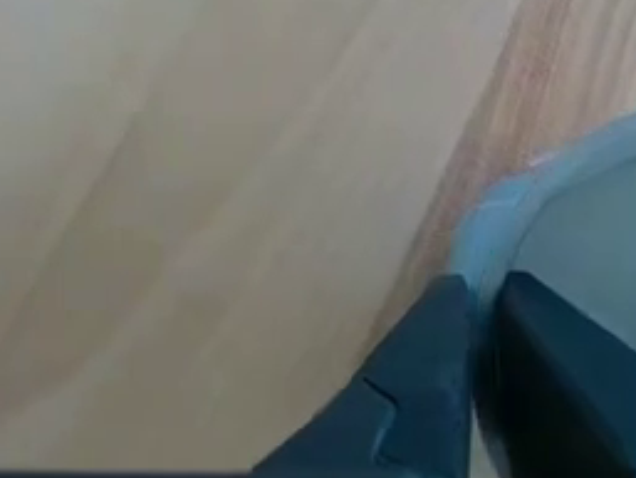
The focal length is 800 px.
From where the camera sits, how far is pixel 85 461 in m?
0.12

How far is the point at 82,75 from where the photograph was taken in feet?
0.38

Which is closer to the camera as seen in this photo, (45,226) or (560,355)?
(560,355)

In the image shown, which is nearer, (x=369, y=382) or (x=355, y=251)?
(x=369, y=382)

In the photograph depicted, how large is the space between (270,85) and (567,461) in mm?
77

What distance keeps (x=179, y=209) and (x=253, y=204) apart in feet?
0.04

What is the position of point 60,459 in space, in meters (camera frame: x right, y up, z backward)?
(-0.034, -0.029, -0.114)

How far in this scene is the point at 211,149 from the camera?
12.3 centimetres

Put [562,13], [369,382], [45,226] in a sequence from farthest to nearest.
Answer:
1. [562,13]
2. [45,226]
3. [369,382]

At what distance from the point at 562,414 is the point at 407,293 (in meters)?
0.07

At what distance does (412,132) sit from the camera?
137 mm

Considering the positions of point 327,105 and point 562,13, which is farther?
point 562,13

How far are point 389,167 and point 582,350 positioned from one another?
6.3 cm

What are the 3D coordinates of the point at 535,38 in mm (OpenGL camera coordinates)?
(42, 39, -149)

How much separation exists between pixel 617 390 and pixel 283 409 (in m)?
0.07

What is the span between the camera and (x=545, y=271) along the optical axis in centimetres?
11.2

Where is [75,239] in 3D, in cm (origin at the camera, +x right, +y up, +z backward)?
(-3.3, 0.0, -11.5)

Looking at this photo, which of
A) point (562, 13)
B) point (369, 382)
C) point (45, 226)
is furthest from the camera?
point (562, 13)

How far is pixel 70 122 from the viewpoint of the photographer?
0.12m

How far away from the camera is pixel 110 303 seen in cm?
11.7

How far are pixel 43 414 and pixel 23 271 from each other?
19 millimetres

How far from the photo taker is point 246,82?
0.12m

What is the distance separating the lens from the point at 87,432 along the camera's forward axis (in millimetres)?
115
